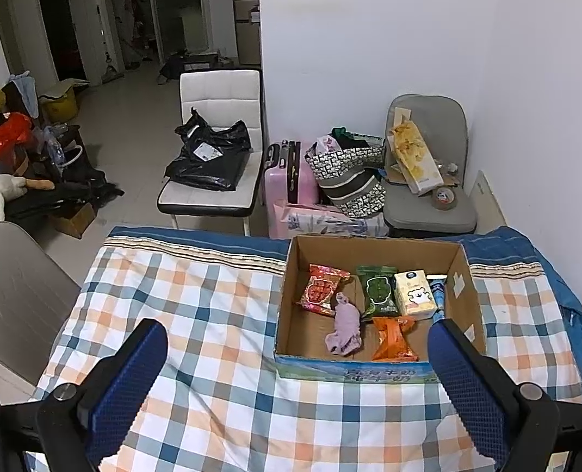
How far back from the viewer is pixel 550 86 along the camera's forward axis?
677mm

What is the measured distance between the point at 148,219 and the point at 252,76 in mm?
1069

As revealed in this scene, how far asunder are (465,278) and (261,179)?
1055 mm

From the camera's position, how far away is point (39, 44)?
2.502 meters

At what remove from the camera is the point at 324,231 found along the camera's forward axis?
1372 mm

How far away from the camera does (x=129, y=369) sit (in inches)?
3.30

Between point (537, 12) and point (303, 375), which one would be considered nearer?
point (303, 375)

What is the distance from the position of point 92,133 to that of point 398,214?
9.629 ft

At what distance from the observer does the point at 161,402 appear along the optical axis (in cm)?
47.6

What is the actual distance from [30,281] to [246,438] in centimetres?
79.9

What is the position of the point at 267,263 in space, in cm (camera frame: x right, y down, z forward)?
(-4.9, 5.9, 70.3)

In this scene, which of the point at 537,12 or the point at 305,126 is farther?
the point at 305,126

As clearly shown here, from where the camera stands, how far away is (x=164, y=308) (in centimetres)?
62.1

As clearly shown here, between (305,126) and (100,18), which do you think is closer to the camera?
(305,126)

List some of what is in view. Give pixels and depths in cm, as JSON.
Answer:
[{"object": "pink suitcase", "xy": [288, 176], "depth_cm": 134.5}, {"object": "tissue pack", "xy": [414, 294], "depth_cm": 57.5}, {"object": "purple sock", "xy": [346, 326], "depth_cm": 55.1}, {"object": "red snack packet", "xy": [321, 289], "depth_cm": 62.2}, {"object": "black bag", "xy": [211, 160], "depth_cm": 139.6}, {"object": "open cardboard box", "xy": [467, 285], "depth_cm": 53.5}]

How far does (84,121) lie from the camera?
2.969 m

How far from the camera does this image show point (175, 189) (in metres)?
1.364

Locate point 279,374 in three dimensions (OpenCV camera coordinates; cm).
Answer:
(-2.0, 22.7, 51.5)
